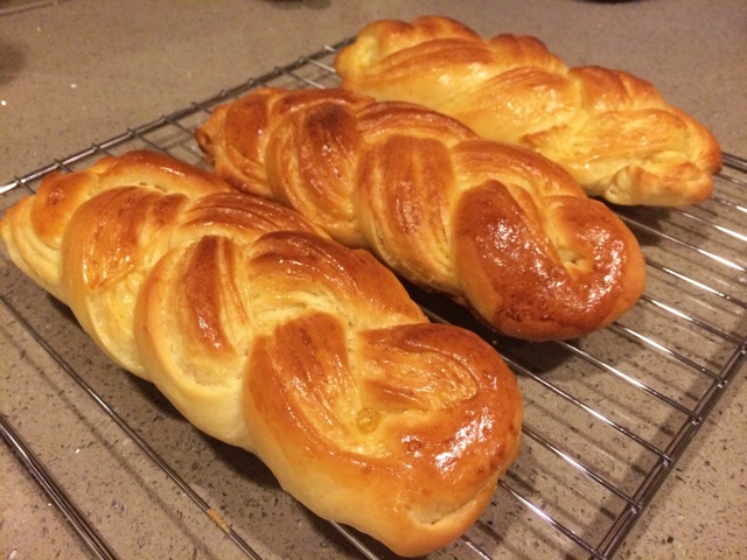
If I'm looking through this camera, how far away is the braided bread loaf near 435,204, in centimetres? ~38.8 cm
